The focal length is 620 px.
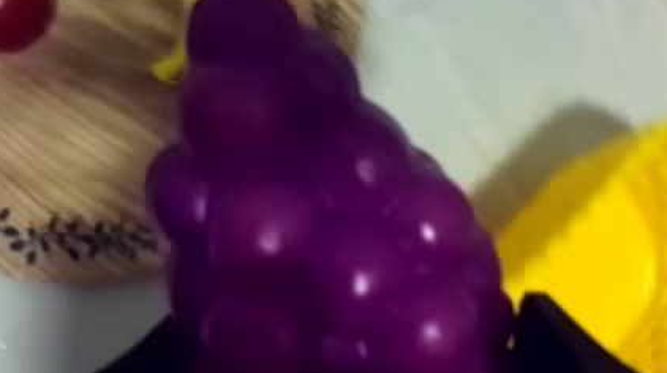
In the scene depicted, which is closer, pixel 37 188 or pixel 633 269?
pixel 37 188

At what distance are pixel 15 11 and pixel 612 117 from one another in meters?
0.36

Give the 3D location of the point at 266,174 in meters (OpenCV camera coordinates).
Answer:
(-0.011, -0.002, 0.101)

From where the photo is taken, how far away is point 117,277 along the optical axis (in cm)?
28.6

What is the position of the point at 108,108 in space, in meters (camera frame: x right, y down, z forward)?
(-0.114, -0.039, 0.294)

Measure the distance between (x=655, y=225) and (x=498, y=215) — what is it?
116mm

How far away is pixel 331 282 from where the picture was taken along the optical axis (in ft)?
0.32

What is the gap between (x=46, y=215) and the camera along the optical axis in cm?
28.2

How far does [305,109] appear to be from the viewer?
106 mm

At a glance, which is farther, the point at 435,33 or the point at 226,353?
the point at 435,33

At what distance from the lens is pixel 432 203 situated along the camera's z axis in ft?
0.35

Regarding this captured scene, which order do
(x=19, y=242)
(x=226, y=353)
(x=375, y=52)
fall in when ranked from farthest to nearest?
(x=375, y=52)
(x=19, y=242)
(x=226, y=353)

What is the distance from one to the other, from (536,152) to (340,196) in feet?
0.94

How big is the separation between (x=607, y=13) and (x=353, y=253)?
35.9 cm

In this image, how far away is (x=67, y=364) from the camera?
0.954ft

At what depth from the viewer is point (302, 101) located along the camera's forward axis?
0.347 feet

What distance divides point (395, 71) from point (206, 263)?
25.5 cm

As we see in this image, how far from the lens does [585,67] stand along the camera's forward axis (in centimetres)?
37.2

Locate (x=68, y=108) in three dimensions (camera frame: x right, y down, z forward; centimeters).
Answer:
(-13.4, -3.9, 28.9)

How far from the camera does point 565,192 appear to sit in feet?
0.99

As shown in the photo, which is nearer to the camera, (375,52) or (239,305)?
(239,305)

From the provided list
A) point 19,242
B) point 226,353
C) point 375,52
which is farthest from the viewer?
point 375,52

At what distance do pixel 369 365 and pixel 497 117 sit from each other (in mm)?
283
